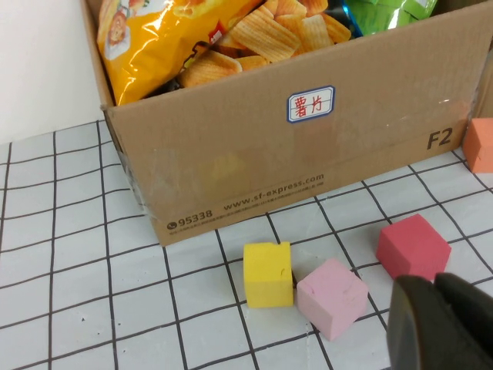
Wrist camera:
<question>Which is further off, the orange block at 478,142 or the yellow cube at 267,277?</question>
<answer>Between the orange block at 478,142 and the yellow cube at 267,277, the greater distance from the camera belongs to the orange block.</answer>
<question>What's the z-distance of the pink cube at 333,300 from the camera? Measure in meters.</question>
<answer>The pink cube at 333,300 sits 0.323 m from the camera.</answer>
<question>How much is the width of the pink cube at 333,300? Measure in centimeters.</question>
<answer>The true width of the pink cube at 333,300 is 4.9 cm.</answer>
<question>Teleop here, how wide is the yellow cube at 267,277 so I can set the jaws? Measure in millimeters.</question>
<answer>Side to side, the width of the yellow cube at 267,277 is about 35 mm.</answer>
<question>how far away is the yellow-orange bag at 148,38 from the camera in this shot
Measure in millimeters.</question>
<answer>The estimated depth of the yellow-orange bag at 148,38 from the camera is 331 mm.</answer>
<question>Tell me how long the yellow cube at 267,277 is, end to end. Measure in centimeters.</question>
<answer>Lengthwise, the yellow cube at 267,277 comes in at around 4.9 cm.</answer>
